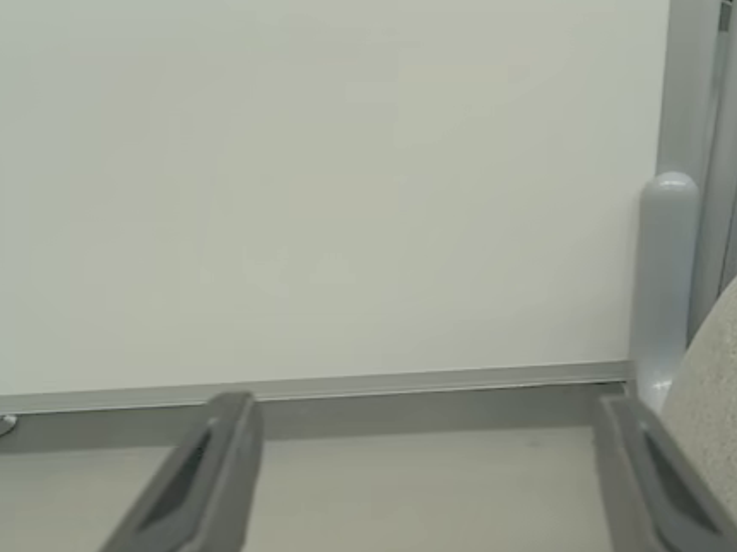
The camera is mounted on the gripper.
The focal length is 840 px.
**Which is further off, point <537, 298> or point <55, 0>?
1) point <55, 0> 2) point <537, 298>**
2

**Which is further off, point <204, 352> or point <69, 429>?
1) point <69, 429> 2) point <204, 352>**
1

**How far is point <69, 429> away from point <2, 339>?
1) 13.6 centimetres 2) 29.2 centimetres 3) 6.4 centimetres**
1

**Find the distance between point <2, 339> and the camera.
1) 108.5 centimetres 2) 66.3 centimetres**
2

